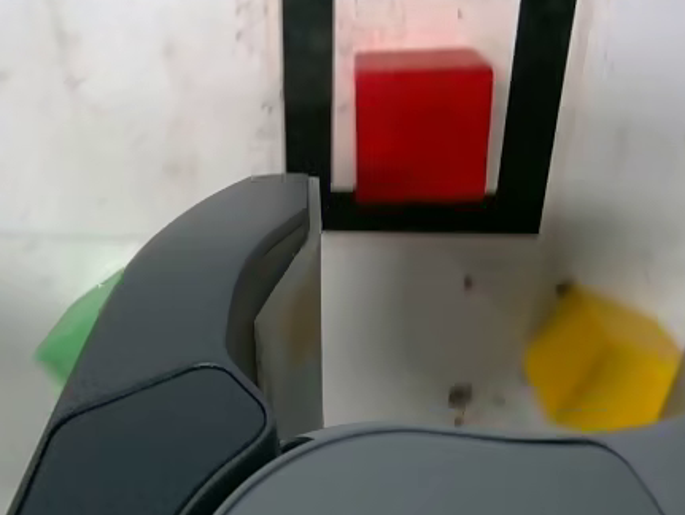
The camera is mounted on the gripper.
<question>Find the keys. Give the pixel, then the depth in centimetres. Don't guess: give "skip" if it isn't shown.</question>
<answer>skip</answer>
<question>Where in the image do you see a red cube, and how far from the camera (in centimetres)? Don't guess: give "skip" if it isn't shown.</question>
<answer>column 425, row 124, 18.5 centimeters</answer>
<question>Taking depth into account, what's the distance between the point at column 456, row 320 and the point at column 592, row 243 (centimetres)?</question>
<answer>5.9 centimeters.</answer>
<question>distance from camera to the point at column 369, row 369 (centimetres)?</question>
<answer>26.8 centimeters.</answer>
